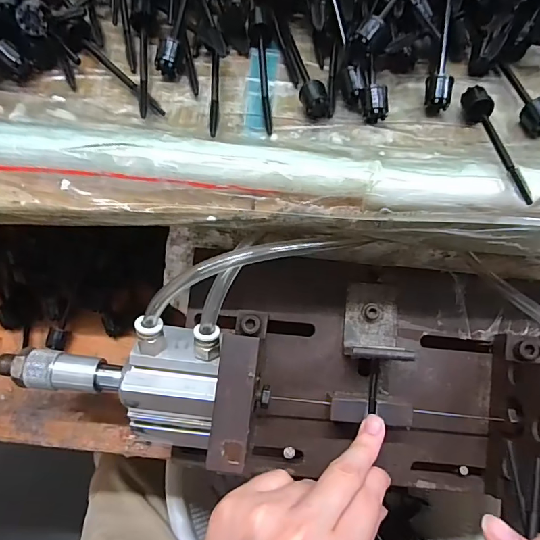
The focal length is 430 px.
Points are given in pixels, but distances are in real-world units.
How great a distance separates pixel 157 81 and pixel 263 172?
10.2 centimetres

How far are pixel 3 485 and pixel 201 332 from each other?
918 millimetres

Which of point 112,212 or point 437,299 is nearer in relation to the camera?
point 112,212

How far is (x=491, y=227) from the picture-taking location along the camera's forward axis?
0.221 meters

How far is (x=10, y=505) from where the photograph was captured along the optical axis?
2.842ft

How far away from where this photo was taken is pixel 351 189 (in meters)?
0.216

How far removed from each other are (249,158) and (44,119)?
115 millimetres

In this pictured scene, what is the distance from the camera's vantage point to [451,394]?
0.280 m

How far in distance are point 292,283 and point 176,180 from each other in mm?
109

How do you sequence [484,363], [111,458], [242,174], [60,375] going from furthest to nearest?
[111,458] → [484,363] → [60,375] → [242,174]

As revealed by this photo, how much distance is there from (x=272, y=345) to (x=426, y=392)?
109mm

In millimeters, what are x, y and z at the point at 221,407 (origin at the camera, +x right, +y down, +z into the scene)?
(-25, 71, 219)

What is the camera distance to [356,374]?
0.284m

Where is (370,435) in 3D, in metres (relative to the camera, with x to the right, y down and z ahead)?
(0.058, 0.096, 0.238)

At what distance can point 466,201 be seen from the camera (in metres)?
0.215

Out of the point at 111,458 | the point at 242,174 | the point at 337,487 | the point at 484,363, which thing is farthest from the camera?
the point at 111,458

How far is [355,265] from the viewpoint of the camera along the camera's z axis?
11.53 inches

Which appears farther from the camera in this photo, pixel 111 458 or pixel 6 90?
pixel 111 458

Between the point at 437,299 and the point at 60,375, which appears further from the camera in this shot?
the point at 437,299

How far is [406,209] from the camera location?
0.714 feet

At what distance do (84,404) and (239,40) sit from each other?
0.266 m

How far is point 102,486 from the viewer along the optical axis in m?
0.471

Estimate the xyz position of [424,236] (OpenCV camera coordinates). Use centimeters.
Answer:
(8.2, -1.7, 22.9)
